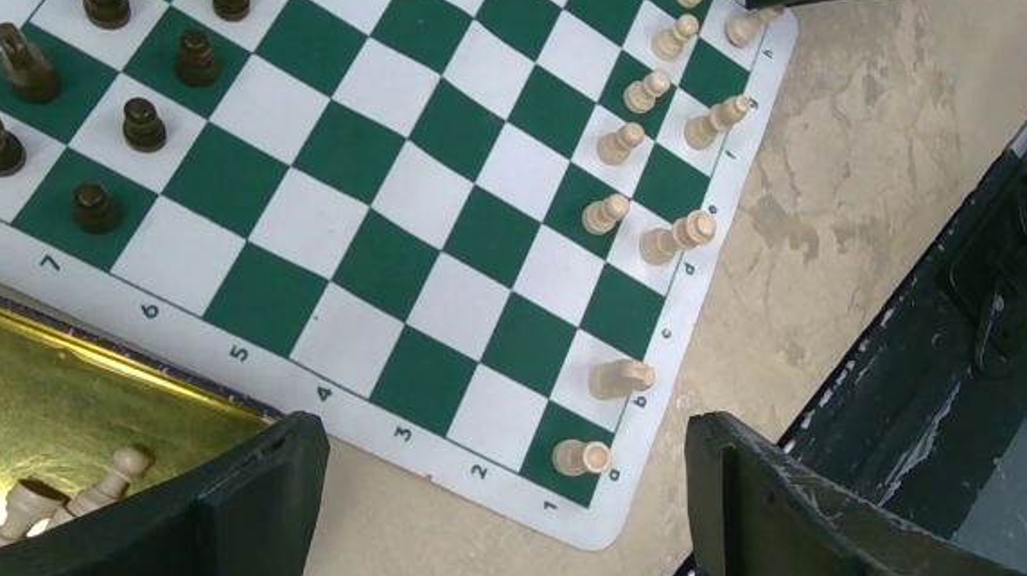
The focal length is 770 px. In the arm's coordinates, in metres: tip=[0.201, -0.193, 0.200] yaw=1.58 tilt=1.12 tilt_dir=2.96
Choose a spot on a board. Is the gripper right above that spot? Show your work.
Board: pixel (351, 257)
Where the gripper would land: (364, 466)
Offset right in the picture ≈ -0.012 m
Offset up in the picture ≈ 0.086 m
Picture right, in the arm's axes = (cos(yaw), sin(yaw)) = (cos(1.58), sin(1.58)) = (-0.009, 1.000)
Picture up, in the arm's axes = (-sin(yaw), cos(yaw)) = (-1.000, -0.009)
Move = offset right · picture right + offset up · picture up = -0.012 · (-0.009, 1.000) + 0.086 · (-1.000, -0.009) = (-0.086, -0.013) m
Goal = tip + move = (0.201, -0.193) + (-0.086, -0.013) = (0.115, -0.206) m
Length of the move = √((-0.086)² + (-0.013)²) = 0.087 m
Lined up (within 0.02 m)? 0.087 ≥ 0.02, so no
